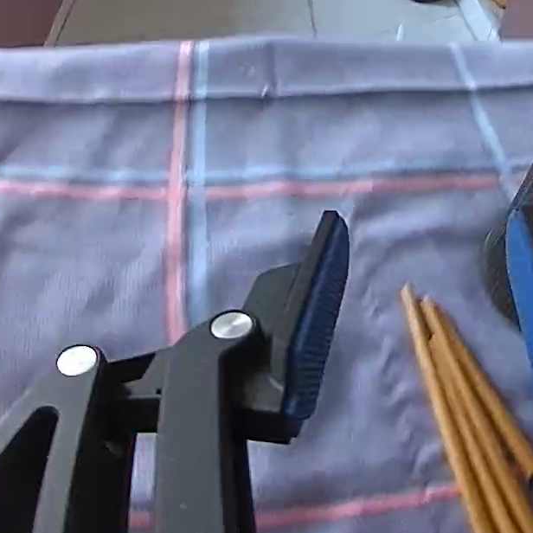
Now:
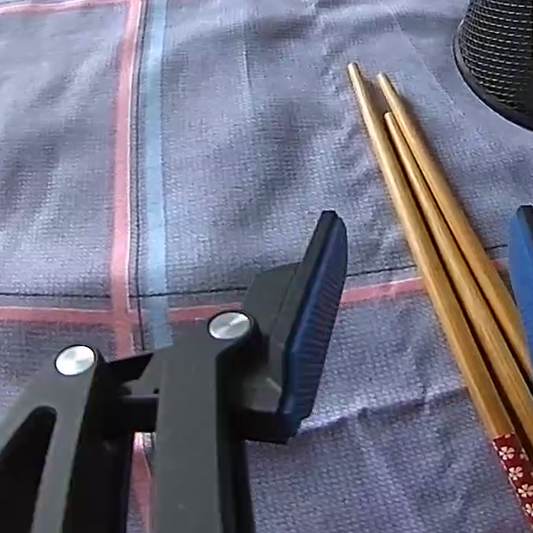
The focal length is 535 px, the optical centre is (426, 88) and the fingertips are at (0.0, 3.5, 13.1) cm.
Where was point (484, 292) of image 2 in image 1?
[507, 501]
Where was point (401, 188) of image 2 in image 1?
[436, 412]
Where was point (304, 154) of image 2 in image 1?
[346, 381]
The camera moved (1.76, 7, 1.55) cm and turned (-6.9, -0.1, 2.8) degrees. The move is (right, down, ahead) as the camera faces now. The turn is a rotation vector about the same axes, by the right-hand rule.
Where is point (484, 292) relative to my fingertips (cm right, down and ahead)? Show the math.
In image 1: (507, 501)
Lens distortion: too large to triangulate
Estimated depth ≈ 16.0 cm
Right of the camera ≈ 1.8 cm
Down from the camera ≈ 6.5 cm
Offset = (right, down, depth) − fingertips = (1.8, 6.5, 16.0) − (0.0, 3.5, 13.1) = (1.8, 3.0, 2.9) cm
If I closed now, would that point be between the fingertips? no
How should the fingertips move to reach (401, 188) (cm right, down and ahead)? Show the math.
In image 1: (436, 412)
Lens distortion: too large to triangulate
Estimated depth ≈ 17.9 cm
Right of the camera = (x − centre x) × depth / focal length = (401 − 426) × 17.9 / 535 = -0.8 cm
Down from the camera = (y − centre y) × depth / focal length = (188 − 88) × 17.9 / 535 = 3.3 cm
Offset = (right, down, depth) − fingertips = (-0.8, 3.3, 17.9) − (0.0, 3.5, 13.1) = (-0.8, -0.2, 4.8) cm
If I closed now, would that point be between the fingertips? no
